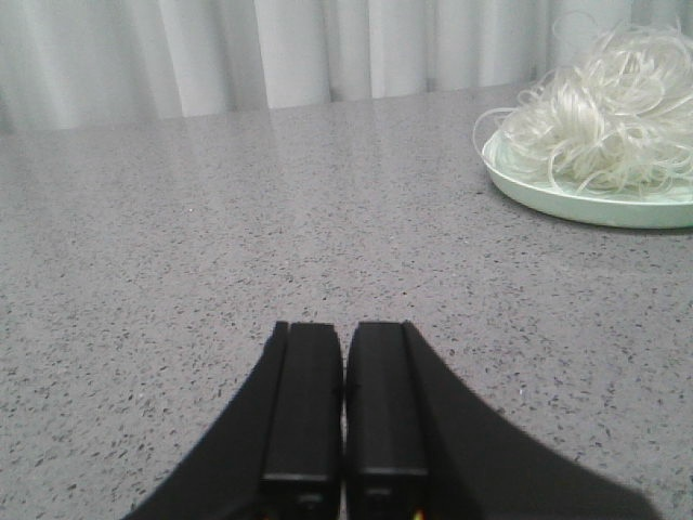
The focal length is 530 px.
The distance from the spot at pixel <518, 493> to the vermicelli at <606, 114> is 0.311 metres.
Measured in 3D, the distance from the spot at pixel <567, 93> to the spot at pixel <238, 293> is 0.236 metres.
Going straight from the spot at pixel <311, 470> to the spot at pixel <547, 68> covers 0.734 metres.
